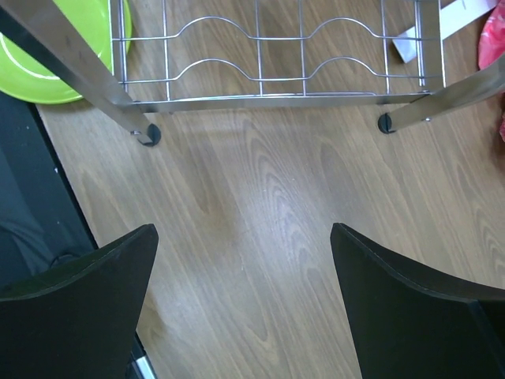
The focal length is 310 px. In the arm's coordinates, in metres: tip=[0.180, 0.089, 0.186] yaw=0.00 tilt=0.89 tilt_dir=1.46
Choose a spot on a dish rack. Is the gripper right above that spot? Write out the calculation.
Dish rack: pixel (64, 51)
Where the gripper would land: (226, 213)
Offset right in the image ≈ -0.069 m
Offset up in the image ≈ 0.073 m
Image right, in the arm's axes = (cos(yaw), sin(yaw)) = (cos(0.00), sin(0.00)) = (1.000, 0.000)
Image up, in the arm's axes = (-sin(yaw), cos(yaw)) = (0.000, 1.000)
Move = offset right * image right + offset up * image up = -0.069 * (1.000, 0.000) + 0.073 * (0.000, 1.000) = (-0.069, 0.073) m
Goal = tip + move = (0.180, 0.089) + (-0.069, 0.073) = (0.111, 0.162) m
Length of the move = sqrt((-0.069)^2 + 0.073^2) = 0.100 m
Lined up (within 0.02 m)? 0.100 >= 0.02, so no
